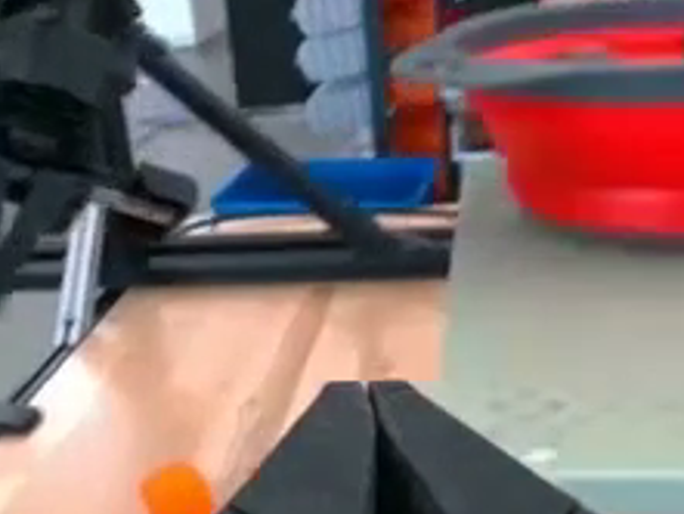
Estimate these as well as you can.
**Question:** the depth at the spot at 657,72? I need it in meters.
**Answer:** 0.344 m

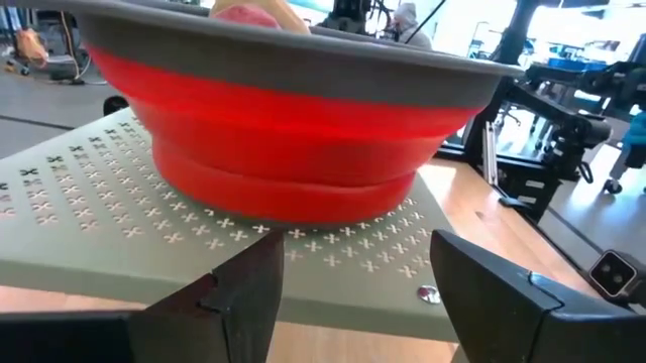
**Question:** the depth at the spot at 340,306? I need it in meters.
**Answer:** 0.115 m

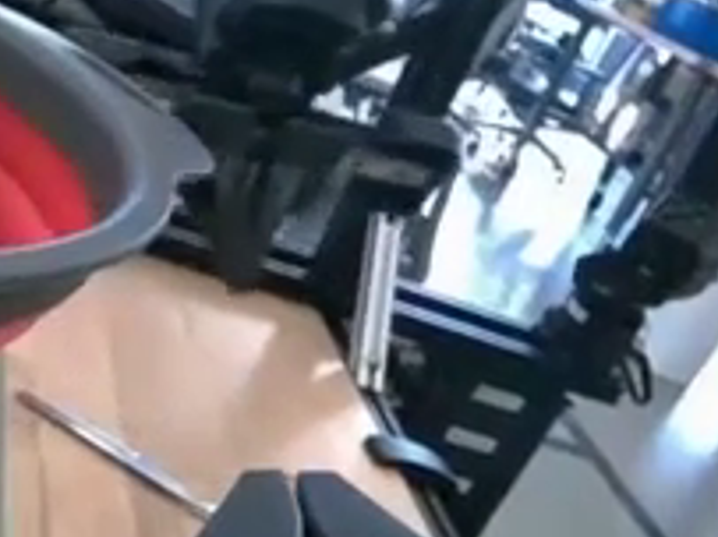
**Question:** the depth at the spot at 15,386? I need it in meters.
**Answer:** 0.585 m

